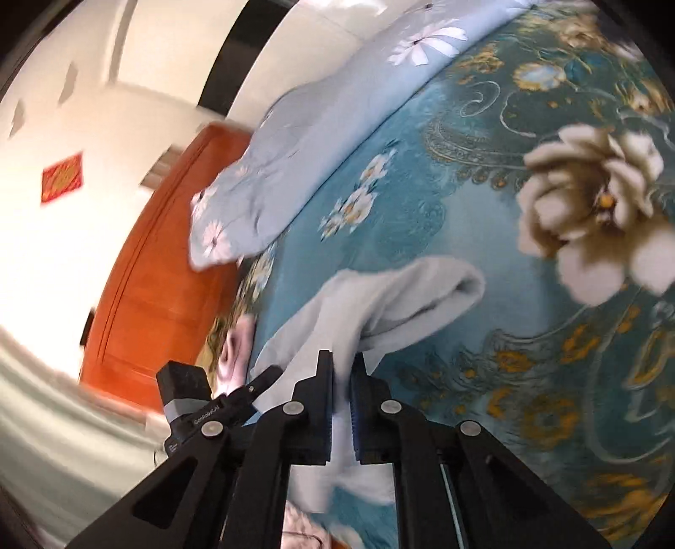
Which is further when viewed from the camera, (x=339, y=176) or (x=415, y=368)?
(x=339, y=176)

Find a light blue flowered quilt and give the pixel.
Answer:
(295, 139)

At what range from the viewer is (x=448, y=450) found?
0.061 meters

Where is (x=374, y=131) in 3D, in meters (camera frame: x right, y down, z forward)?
(0.082, -0.332, 0.474)

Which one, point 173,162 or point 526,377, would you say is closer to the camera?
point 526,377

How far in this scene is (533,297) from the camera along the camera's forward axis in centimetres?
14.0

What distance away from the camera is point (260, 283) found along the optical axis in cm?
79.4

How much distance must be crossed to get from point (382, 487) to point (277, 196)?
788 millimetres

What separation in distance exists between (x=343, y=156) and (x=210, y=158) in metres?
1.160

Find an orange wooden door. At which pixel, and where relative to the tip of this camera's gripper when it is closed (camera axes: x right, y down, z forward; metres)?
(160, 270), offset (-0.759, -0.113, 0.803)

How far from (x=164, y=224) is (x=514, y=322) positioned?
4.330 ft

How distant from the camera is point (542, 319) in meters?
0.129

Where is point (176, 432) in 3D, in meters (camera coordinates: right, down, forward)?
(-0.174, 0.156, 0.209)

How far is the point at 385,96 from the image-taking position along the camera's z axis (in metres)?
0.403

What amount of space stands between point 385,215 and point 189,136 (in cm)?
181.0

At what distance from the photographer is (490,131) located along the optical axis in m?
0.212

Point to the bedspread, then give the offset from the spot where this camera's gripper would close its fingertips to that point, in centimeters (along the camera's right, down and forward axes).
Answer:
(485,211), offset (13.3, -10.6, 6.9)

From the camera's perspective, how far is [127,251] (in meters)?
0.880

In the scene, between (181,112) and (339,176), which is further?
(181,112)

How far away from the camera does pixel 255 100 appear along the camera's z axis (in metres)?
1.464
